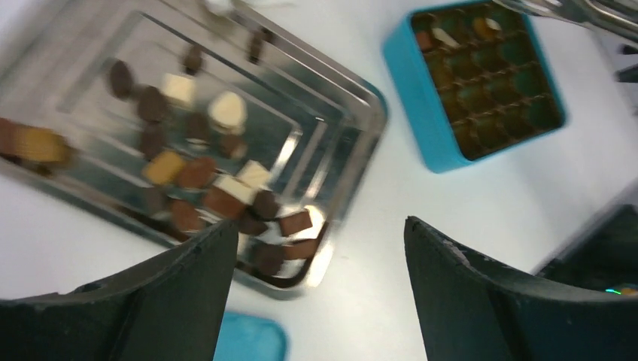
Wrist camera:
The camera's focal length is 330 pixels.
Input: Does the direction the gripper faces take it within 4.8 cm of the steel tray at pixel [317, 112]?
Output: nope
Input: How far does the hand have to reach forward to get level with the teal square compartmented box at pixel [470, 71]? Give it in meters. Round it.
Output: Around 0.27 m to go.
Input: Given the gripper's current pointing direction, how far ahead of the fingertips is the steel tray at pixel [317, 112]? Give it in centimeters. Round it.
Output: Still 21 cm.
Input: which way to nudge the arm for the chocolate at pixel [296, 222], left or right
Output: Easy: left.
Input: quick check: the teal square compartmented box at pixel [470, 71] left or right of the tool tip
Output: Hmm, right.
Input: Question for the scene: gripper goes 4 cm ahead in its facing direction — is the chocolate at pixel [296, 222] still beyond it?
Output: yep
